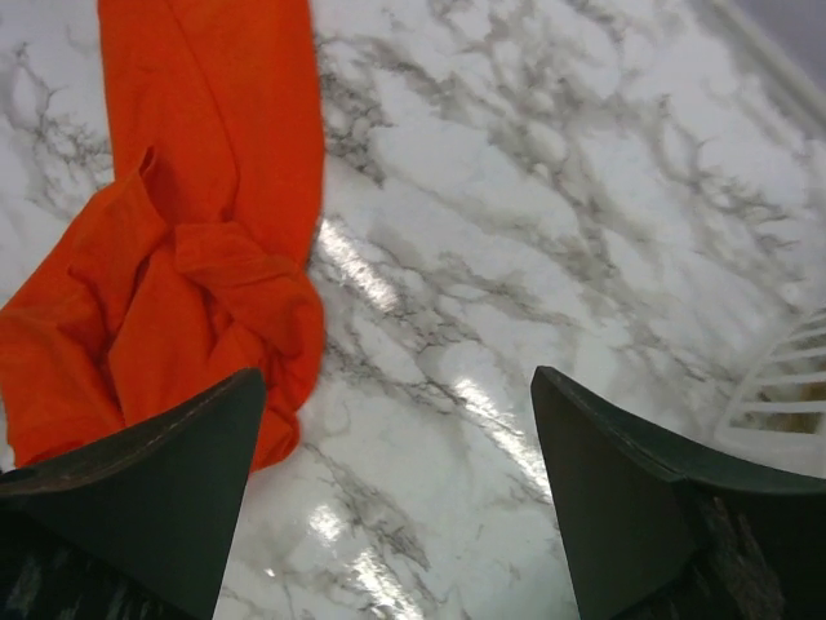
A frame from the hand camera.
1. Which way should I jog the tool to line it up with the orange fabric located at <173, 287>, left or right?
left
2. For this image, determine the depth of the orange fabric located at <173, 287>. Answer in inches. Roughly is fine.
about 14 inches
